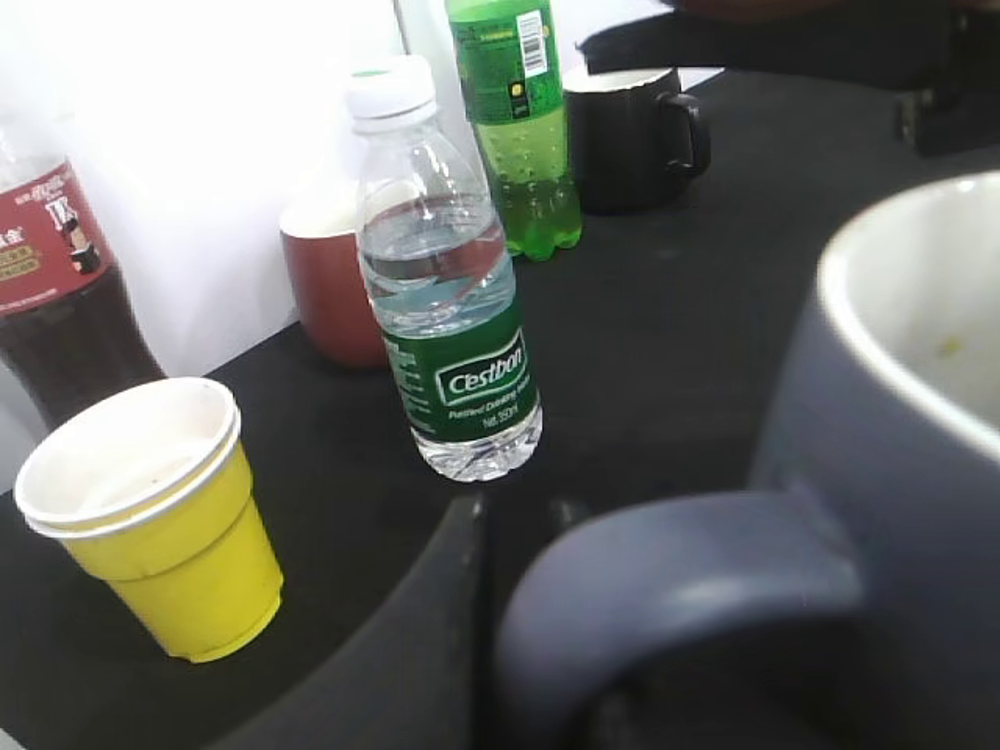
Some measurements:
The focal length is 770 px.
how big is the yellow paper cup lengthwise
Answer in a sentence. It's about 93 mm long.
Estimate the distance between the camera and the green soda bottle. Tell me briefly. Roughly 431 mm from the viewpoint.
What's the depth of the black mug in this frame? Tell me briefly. 472 mm, roughly.
